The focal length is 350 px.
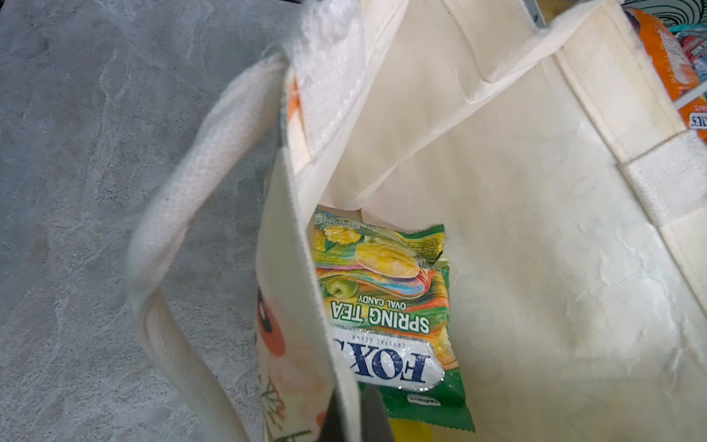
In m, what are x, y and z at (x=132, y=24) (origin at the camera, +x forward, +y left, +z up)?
(0.424, 0.274, 0.228)

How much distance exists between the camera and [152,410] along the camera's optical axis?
0.969 ft

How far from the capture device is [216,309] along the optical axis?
0.334 meters

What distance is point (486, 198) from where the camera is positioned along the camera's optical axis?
0.273 m

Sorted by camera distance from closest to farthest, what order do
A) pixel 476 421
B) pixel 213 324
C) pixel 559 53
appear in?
1. pixel 559 53
2. pixel 476 421
3. pixel 213 324

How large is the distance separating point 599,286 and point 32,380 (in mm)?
417

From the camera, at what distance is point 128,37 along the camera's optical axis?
41.4cm

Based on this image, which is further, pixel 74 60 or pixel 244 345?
pixel 74 60

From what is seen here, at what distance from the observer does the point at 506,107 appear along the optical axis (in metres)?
0.212

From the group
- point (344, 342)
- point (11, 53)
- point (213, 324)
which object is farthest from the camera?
point (11, 53)

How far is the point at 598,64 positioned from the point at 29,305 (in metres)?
0.432

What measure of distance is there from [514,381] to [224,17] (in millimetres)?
513

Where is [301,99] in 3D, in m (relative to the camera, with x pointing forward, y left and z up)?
(0.086, 0.013, 0.028)

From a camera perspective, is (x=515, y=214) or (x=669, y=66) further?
(x=669, y=66)

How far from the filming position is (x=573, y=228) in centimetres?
22.5

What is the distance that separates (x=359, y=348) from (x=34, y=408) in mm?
254

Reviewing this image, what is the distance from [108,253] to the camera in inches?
12.82

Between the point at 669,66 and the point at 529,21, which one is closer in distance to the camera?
the point at 529,21

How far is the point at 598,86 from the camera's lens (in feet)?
0.569

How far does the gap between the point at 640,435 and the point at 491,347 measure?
0.097 m

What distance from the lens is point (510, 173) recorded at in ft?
0.799

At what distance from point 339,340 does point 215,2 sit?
1.501ft

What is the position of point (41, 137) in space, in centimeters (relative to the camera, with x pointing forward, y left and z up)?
(34.7, 31.2, 7.9)
